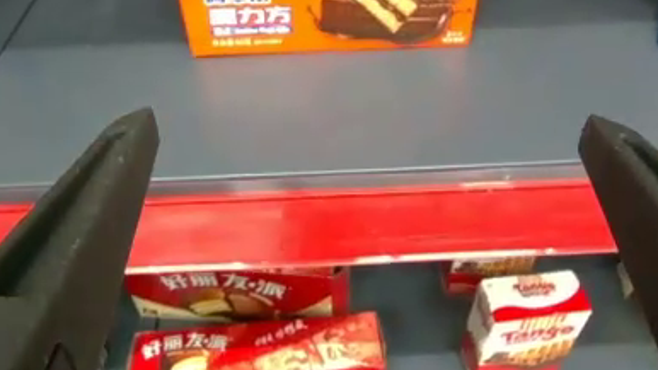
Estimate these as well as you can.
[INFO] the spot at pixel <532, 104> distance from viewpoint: 31.3 cm
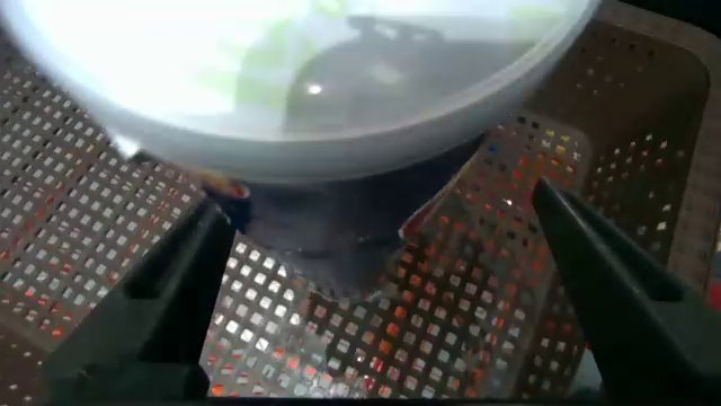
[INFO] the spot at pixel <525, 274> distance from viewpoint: 24.4 cm
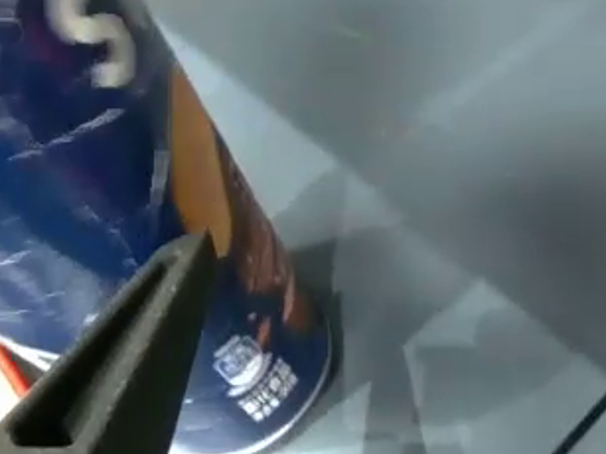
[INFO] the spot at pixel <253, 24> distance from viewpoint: 35.7 cm
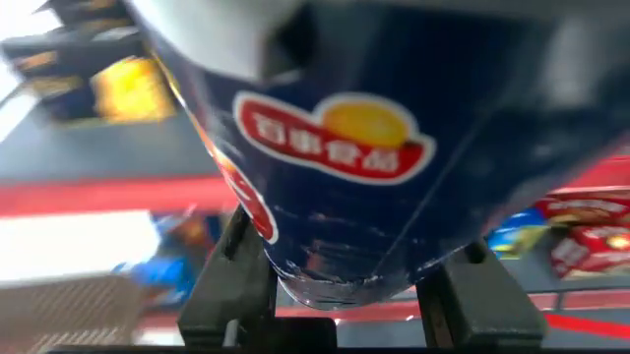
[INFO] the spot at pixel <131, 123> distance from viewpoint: 39.0 cm
